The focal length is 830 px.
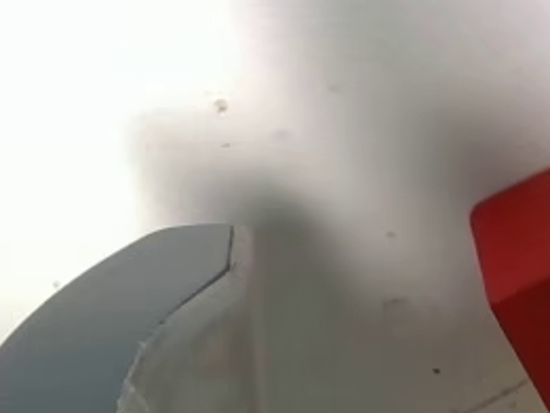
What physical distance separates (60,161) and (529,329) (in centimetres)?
10.7

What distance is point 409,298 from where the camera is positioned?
0.638 feet

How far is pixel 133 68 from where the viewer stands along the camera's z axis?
177 mm

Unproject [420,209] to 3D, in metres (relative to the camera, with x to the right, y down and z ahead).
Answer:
(0.032, 0.001, 0.185)

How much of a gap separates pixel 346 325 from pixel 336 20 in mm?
72

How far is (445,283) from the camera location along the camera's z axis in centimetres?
19.2

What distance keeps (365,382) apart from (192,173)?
0.069m

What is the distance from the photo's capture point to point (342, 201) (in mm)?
186

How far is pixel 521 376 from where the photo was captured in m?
0.201

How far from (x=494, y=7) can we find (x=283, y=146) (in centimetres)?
5.0

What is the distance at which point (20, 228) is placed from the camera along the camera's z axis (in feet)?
0.641

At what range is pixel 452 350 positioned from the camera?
7.87 inches

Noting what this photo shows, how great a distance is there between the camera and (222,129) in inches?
7.14

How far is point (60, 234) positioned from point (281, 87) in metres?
0.064

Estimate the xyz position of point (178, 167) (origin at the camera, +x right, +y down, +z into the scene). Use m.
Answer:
(-0.022, -0.008, 0.186)

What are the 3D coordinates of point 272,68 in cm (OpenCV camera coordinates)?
(-0.1, -2.8, 17.5)

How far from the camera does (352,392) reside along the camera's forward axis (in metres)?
0.208

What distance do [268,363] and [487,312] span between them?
2.16 inches
